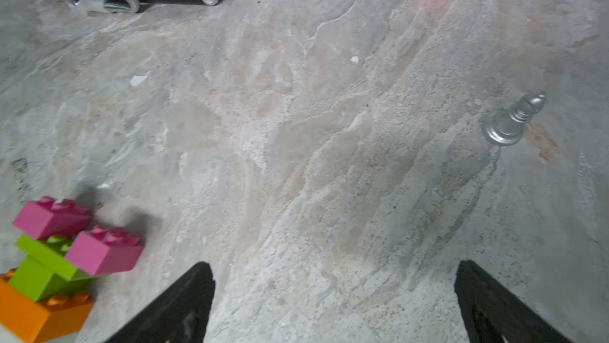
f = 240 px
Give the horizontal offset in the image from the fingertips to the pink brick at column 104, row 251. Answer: Roughly 172 millimeters to the left for the pink brick at column 104, row 251.
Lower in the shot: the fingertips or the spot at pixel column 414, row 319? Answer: In the shot, the spot at pixel column 414, row 319 appears lower than the fingertips.
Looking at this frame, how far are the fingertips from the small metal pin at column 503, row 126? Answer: 188 millimeters.
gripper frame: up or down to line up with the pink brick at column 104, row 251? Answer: In the tool frame, the vertical direction toward the pink brick at column 104, row 251 is down.
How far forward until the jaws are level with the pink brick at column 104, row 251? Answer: About 64 millimeters.
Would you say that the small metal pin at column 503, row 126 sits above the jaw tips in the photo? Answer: Yes.
